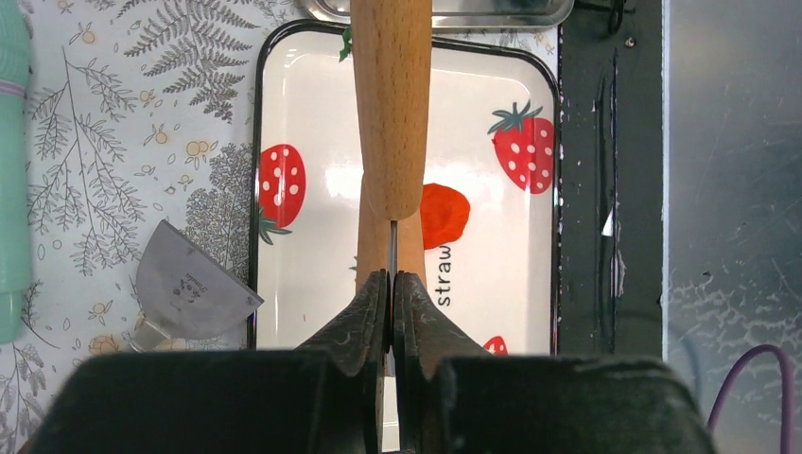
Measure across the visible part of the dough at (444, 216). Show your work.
Actual size ≈ 5.1 cm
Edge pixels: (444, 185), (444, 243)
Size in the image = 243 - 185 = 58 px
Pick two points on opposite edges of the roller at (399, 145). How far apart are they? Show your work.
Actual size ≈ 2.1 cm
Edge pixels: (361, 145), (426, 145)
Size in the image = 426 - 361 = 65 px
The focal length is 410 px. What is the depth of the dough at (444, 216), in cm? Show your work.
Distance from the camera = focal length · actual size / size in the image = 410 · 5.1 / 58 = 36.1 cm
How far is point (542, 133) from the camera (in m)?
0.386
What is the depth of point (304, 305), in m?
0.334
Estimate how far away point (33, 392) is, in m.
0.292
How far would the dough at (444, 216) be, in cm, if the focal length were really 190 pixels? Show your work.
Distance from the camera = focal length · actual size / size in the image = 190 · 5.1 / 58 = 16.7 cm
